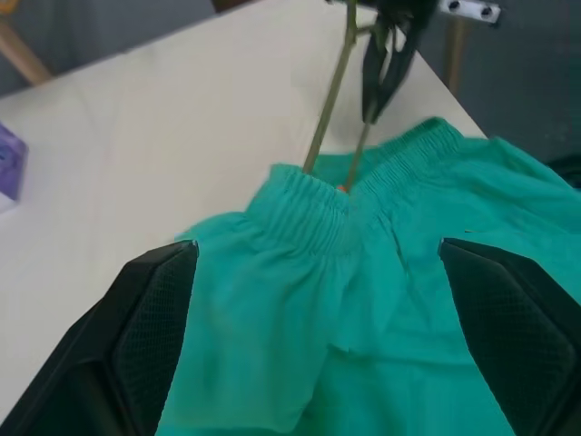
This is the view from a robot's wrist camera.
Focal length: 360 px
the spot at pixel (421, 328)-the spot at pixel (480, 182) closer to camera: the spot at pixel (421, 328)
point-to-point distance the spot at pixel (479, 196)–the spot at pixel (367, 386): 6.4 inches
depth of the spot at pixel (367, 386): 8.3 inches
viewer distance to the spot at pixel (479, 196): 10.7 inches
estimated depth of the spot at pixel (4, 192): 16.9 inches
depth margin the spot at pixel (383, 381) over the spot at pixel (504, 368): 5.2 inches
the spot at pixel (4, 192) to the spot at pixel (383, 381) dist: 18.7 inches
the spot at pixel (480, 182)–the spot at pixel (421, 328) distance: 5.0 inches
